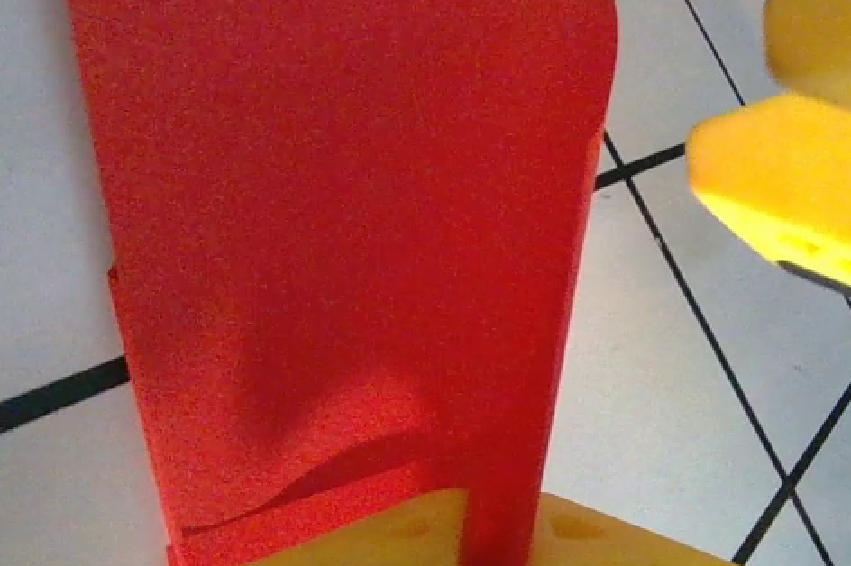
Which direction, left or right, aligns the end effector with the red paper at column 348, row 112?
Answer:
left
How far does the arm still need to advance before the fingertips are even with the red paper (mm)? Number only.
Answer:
72
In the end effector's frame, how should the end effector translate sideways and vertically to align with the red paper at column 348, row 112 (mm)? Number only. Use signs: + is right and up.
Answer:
[-28, 36]
